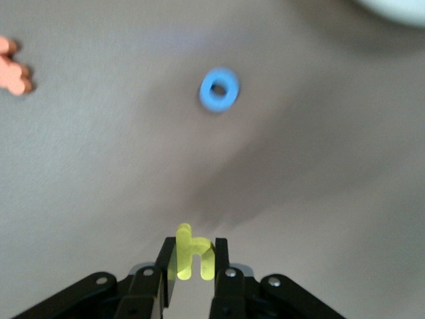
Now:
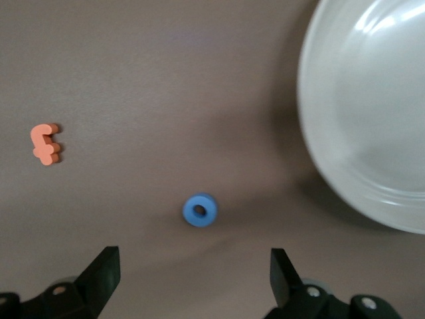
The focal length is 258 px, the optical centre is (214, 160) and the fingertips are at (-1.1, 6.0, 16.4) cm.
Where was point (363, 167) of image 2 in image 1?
out of view
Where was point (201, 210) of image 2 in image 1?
[221, 90]
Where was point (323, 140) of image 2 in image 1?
out of view
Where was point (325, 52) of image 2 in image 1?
out of view
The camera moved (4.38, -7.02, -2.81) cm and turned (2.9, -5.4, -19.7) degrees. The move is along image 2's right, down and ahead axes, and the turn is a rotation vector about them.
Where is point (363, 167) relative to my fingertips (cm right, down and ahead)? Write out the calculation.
In image 1: out of view, so can't triangulate
Depth by eye: about 17.9 cm
Right of the camera: about 10.5 cm
Down from the camera: about 0.5 cm
Offset = (right, down, depth) - fingertips = (10.5, 0.5, 17.9) - (-1.1, 6.0, 16.4) = (11.6, -5.5, 1.5) cm
Between the fingers? no
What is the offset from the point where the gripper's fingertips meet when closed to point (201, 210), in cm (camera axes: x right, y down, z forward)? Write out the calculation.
In image 1: (221, 90)
Lens distortion: small
Without the rotation = (221, 90) rotated by (-2.9, 5.4, 19.7) degrees = (266, 113)
Shift in y = 113 - 210 = -97 px
Pixels from centre = 113 - 160 = -47 px
Depth = (focal length * move down - pixels from centre * move ahead) / shift = (258 * (-7.02) - (-47) * (-2.81)) / (-97) = (-1811.16 - 132.07) / (-97) = -1943.23 / (-97) = 20.0 cm
Right of the camera = (x - centre x) * depth / focal length = (201 - 214) * 20.0 / 258 = -1.0 cm
Down from the camera = (y - centre y) * depth / focal length = (210 - 160) * 20.0 / 258 = 3.9 cm
Offset = (right, down, depth) - fingertips = (-1.0, 3.9, 20.0) - (-1.1, 6.0, 16.4) = (0.1, -2.1, 3.6) cm
Between the fingers? no
